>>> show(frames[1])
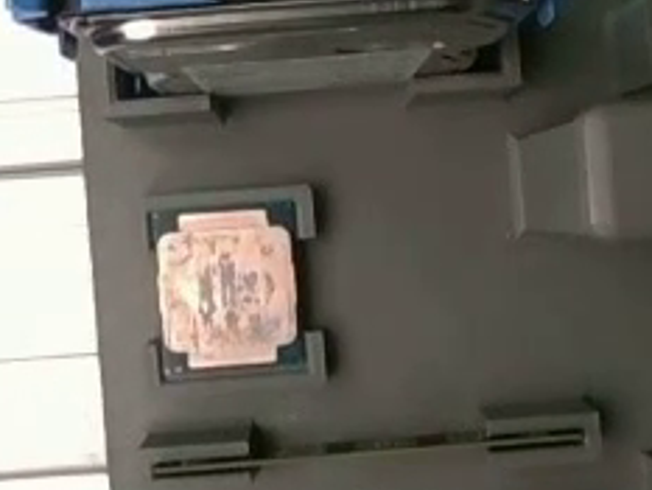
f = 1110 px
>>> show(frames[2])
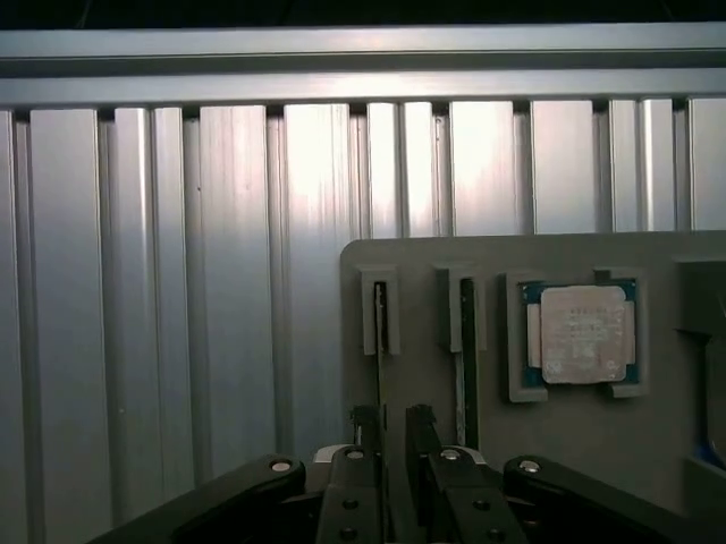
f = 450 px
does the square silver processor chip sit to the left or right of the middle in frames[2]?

Right.

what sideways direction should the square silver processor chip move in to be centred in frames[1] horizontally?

Right.

